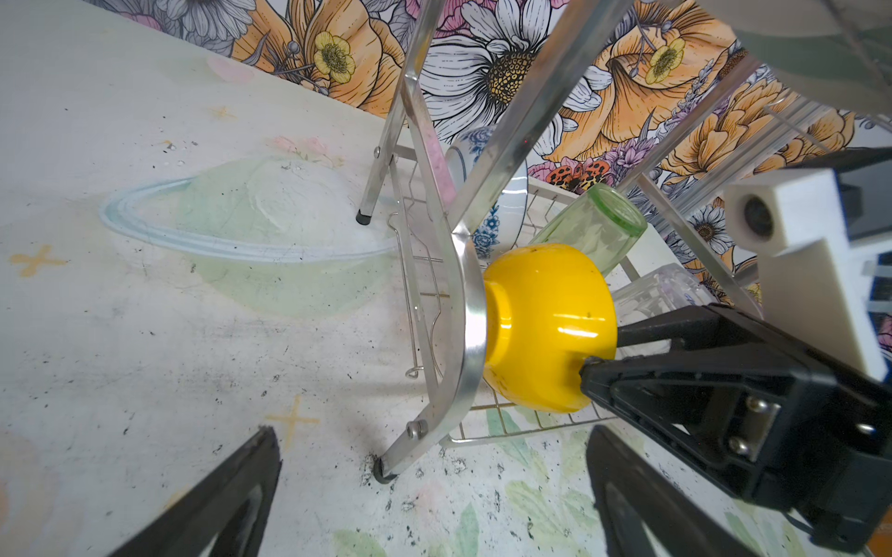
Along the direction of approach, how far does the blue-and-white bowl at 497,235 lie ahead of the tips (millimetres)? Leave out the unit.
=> 167
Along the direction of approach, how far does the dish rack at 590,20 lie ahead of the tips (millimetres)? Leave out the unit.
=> 46
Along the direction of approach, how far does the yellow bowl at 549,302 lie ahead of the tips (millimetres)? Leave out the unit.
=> 87
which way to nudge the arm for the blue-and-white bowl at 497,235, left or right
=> right
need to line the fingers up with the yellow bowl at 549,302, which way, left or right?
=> right
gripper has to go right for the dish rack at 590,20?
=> Yes.
